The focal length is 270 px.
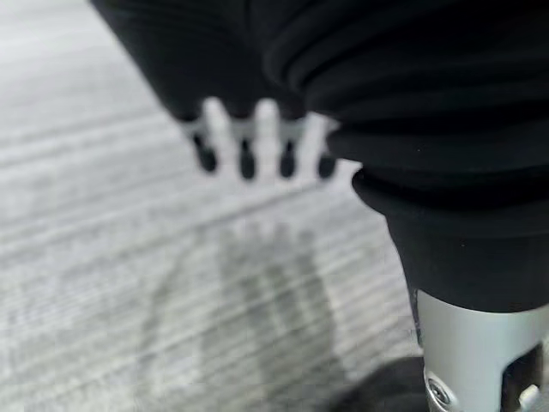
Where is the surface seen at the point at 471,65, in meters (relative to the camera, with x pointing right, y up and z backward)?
(0.033, 0.027, -0.047)

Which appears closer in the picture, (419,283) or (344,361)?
(419,283)

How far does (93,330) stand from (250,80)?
20.3cm

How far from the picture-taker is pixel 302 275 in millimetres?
227

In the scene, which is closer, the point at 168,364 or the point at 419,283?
the point at 419,283

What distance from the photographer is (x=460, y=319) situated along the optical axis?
3.09 inches

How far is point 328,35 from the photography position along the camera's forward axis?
0.056 m

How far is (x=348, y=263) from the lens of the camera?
0.773 feet

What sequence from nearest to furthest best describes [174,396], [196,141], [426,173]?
[426,173], [196,141], [174,396]

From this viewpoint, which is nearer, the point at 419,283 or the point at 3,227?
the point at 419,283

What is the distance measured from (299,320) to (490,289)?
15.7 centimetres

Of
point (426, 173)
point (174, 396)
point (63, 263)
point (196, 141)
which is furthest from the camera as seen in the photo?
point (63, 263)

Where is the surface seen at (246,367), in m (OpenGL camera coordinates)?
(-0.024, -0.104, -0.191)

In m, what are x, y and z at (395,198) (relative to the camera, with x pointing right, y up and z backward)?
(0.030, 0.006, -0.070)

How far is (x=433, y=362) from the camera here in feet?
0.306

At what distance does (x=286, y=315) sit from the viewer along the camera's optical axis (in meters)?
0.210

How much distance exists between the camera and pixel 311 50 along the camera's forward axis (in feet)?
0.199

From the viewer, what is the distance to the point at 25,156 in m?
0.265

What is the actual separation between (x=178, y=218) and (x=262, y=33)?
0.667ft

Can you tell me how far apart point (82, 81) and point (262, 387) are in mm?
393

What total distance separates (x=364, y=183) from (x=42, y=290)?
249 mm

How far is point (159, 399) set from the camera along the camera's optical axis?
178mm

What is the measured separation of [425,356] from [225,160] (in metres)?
0.242
